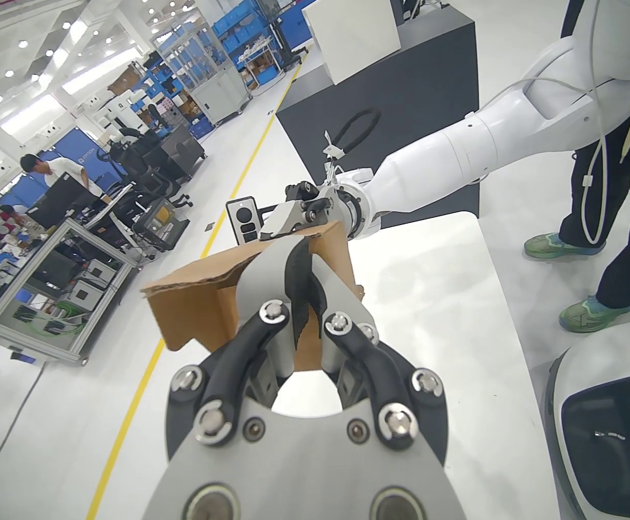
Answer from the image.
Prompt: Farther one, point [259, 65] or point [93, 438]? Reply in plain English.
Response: Point [259, 65] is further away.

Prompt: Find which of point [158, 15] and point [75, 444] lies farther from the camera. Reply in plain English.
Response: Point [158, 15] is deeper.

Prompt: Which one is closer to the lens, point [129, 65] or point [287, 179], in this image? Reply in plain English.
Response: point [287, 179]

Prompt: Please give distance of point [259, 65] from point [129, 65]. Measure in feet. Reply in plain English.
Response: approx 11.3 ft

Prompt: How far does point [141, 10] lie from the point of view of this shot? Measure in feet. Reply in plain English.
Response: Maybe 18.4 ft.

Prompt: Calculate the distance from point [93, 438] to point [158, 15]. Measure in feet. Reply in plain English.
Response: About 30.1 ft apart.

